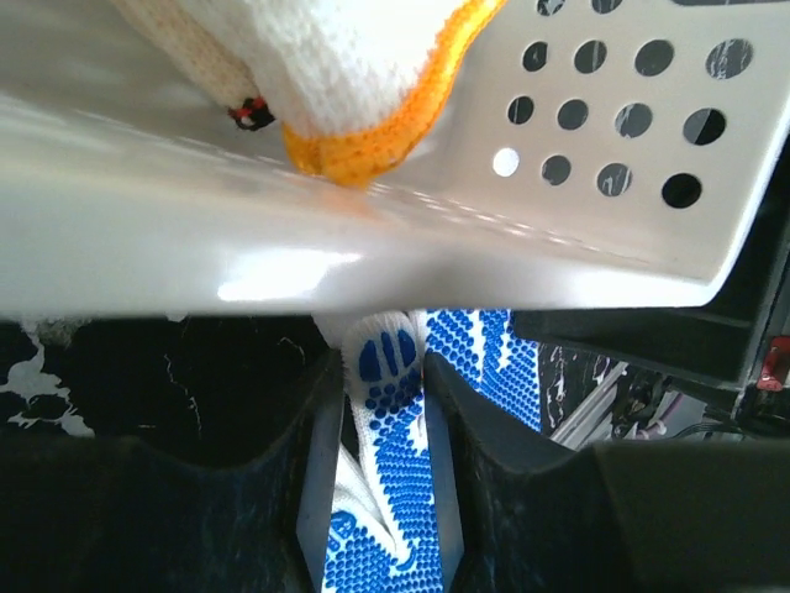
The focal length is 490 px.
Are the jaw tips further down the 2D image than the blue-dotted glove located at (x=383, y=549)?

no

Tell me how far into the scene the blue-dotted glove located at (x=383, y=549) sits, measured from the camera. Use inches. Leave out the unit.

7.0

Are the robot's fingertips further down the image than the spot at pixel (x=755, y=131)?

yes

